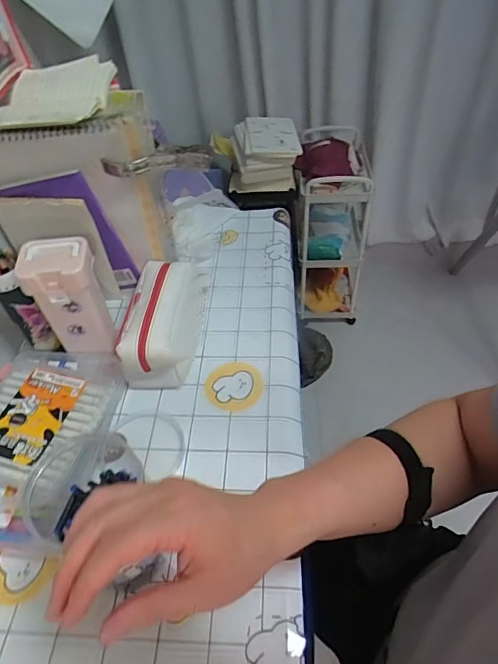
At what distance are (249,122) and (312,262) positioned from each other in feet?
1.600

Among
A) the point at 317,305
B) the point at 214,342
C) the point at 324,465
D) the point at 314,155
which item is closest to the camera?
the point at 324,465

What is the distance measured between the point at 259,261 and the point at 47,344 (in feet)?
1.241

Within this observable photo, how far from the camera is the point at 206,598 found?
0.288m

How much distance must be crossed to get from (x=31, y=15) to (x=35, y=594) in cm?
75.9

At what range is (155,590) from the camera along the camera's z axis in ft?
0.934

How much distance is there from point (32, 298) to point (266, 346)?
32.2 centimetres

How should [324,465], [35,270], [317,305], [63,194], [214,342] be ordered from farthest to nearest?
[317,305], [214,342], [63,194], [35,270], [324,465]

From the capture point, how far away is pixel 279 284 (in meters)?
0.769

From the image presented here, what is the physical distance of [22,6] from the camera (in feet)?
2.107

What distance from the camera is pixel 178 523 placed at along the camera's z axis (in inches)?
11.16

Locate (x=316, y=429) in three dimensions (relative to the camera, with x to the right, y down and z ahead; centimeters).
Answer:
(27.3, 39.5, 183.3)

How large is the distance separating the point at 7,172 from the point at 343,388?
1.491m

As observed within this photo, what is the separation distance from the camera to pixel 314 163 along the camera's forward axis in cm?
139.9

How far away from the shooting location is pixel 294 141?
1334mm

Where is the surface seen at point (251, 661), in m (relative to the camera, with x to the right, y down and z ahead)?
(0.002, 0.302, 0.413)

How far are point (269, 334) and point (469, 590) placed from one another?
42.5 cm

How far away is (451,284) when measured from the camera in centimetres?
189.4

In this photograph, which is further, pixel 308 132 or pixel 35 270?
pixel 308 132

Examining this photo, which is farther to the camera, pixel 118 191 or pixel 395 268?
pixel 395 268

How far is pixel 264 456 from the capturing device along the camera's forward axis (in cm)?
55.1

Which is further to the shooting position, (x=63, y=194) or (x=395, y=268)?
(x=395, y=268)

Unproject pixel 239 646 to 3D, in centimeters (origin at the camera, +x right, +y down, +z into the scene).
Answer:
(-0.8, 29.3, 42.0)
